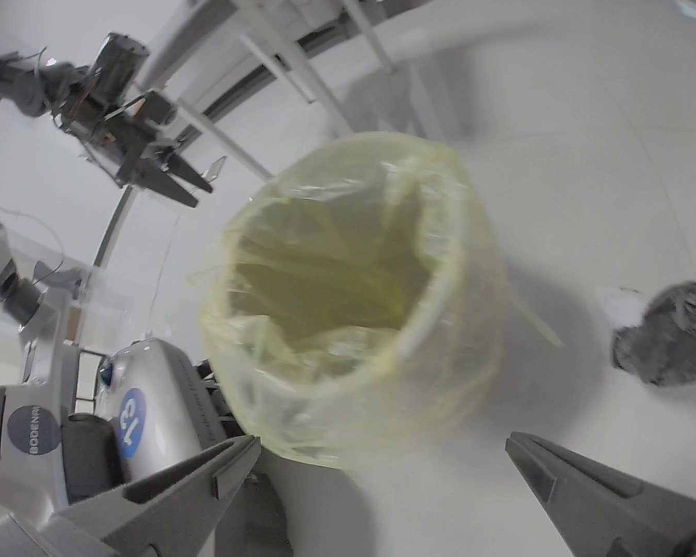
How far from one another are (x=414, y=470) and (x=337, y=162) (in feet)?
1.27

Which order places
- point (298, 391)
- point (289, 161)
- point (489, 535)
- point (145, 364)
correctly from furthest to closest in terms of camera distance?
point (289, 161), point (145, 364), point (489, 535), point (298, 391)

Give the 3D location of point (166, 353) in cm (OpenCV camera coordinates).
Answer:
(-29.6, 11.3, 37.9)

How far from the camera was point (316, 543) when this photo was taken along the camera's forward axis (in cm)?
32.8

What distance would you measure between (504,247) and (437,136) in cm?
29.5

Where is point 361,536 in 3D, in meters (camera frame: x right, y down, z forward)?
(0.011, 0.389, 0.299)

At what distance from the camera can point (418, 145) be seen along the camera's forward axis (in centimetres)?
18.6

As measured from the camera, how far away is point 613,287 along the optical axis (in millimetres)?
246

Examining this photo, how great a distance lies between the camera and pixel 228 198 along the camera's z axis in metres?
0.93

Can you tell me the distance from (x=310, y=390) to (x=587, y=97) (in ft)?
2.23

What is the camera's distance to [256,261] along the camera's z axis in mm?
261

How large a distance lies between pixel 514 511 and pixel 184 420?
1.474 feet

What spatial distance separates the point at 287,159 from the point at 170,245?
739 mm

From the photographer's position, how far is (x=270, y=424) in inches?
6.84

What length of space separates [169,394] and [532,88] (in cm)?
86.4

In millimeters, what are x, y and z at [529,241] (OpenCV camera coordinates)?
(259, -58, 333)

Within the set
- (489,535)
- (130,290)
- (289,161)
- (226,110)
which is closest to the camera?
(489,535)

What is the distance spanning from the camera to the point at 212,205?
3.271 feet

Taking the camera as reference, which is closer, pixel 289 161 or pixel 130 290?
pixel 289 161

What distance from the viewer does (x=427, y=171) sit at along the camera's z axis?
17.7cm

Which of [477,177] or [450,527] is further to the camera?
[477,177]

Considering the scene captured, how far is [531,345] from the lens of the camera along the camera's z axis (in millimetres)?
286

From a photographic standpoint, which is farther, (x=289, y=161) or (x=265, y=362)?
(x=289, y=161)
